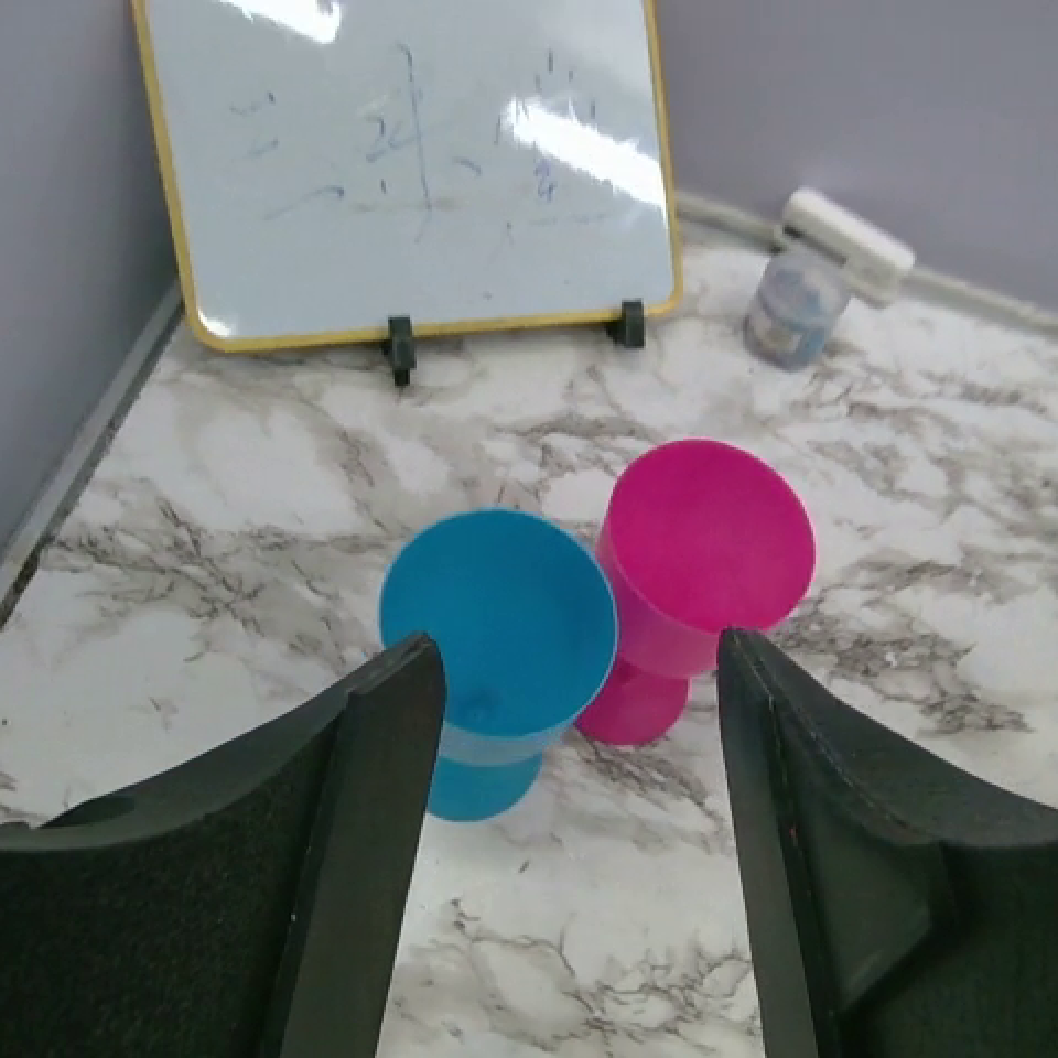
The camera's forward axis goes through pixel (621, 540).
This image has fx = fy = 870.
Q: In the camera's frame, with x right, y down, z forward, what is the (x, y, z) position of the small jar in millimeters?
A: [117, -157, 559]
